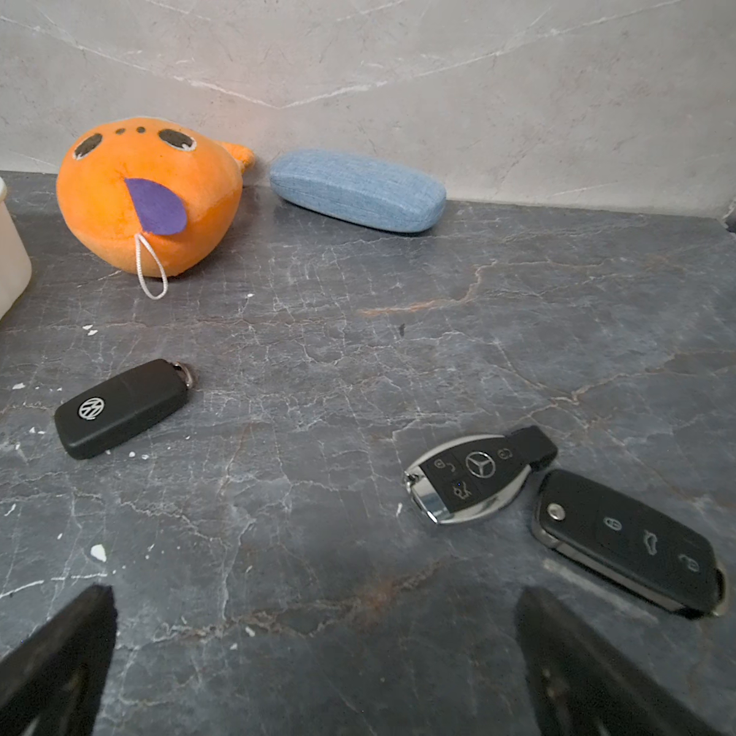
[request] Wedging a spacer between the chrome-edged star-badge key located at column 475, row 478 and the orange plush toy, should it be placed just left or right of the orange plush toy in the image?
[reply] Right
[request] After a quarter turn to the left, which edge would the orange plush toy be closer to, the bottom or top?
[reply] Bottom
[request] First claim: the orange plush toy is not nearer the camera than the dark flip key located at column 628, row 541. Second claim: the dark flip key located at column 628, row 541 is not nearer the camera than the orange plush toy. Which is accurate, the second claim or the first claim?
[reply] The first claim
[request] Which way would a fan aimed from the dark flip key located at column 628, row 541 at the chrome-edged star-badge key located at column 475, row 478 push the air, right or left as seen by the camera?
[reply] Left
